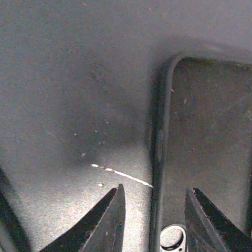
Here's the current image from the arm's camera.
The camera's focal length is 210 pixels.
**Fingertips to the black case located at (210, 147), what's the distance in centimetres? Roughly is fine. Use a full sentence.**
The gap between the jaw tips and the black case located at (210, 147) is about 6 cm.

